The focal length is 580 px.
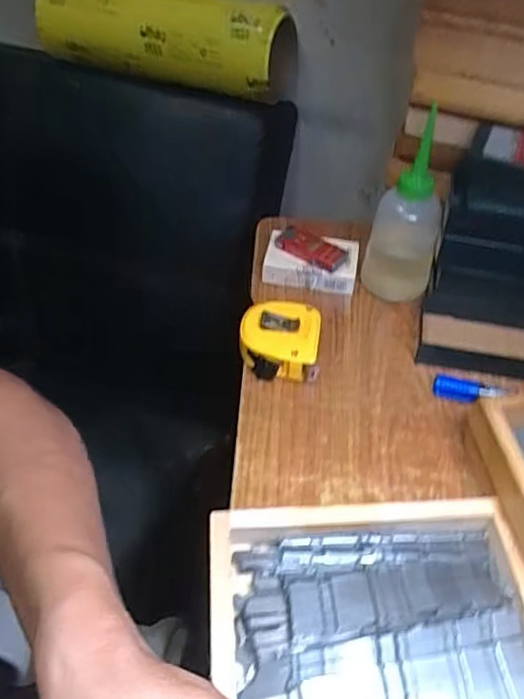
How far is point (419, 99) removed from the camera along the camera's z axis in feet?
1.675

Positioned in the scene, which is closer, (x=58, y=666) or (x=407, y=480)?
(x=58, y=666)

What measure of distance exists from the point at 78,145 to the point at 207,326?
0.341 m

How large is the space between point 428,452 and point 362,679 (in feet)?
0.600

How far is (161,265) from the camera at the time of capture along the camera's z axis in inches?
36.70

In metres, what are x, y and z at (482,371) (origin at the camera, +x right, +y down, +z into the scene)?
(0.191, 0.020, 0.492)

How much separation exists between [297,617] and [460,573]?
0.366 feet

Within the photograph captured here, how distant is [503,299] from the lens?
1.701 ft

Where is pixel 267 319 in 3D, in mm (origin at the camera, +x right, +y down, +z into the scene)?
(6, -24, 489)

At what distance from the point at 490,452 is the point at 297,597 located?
15.7 cm

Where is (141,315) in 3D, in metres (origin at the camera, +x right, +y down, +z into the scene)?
(-0.209, -0.057, 1.032)

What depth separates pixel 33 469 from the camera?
0.308 m

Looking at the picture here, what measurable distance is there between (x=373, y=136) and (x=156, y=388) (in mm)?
604

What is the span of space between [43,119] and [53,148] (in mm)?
47

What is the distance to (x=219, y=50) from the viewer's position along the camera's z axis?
712 mm

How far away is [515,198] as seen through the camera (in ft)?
1.484

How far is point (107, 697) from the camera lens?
0.188m

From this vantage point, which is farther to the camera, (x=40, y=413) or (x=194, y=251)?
(x=194, y=251)

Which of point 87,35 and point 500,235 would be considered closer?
point 500,235

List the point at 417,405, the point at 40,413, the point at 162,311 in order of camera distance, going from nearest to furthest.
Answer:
the point at 40,413 → the point at 417,405 → the point at 162,311

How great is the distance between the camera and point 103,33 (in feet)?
2.462

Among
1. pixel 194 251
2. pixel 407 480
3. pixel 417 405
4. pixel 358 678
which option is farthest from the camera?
pixel 194 251

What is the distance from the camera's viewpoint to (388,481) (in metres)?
0.418
